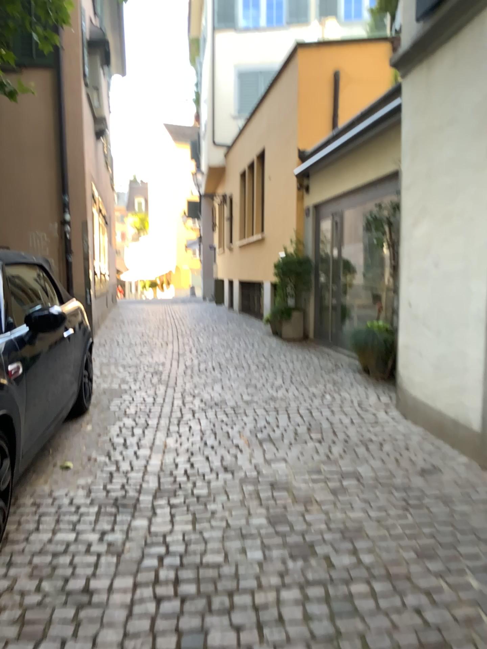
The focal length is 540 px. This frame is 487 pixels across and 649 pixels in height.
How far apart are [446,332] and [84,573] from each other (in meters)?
2.75

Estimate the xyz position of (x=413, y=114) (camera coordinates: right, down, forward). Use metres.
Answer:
(1.34, -1.59, 4.20)

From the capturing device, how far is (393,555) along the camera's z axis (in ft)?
7.80

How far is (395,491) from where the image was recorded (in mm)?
3043

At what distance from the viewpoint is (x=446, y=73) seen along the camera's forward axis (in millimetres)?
3676

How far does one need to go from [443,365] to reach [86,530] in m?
2.58

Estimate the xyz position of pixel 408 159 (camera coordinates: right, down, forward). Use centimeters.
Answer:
(134, -128, 435)

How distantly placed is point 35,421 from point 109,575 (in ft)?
4.07

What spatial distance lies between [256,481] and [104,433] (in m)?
1.50

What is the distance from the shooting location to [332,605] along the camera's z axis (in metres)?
2.04

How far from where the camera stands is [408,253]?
439 cm

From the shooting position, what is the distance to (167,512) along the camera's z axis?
288 cm

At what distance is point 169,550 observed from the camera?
2.48 meters

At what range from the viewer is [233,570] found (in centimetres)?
230

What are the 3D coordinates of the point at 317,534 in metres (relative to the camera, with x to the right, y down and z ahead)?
(0.36, 1.04, 2.57)

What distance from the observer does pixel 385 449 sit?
3756 millimetres

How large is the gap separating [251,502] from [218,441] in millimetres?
1084

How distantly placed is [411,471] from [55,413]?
95.3 inches
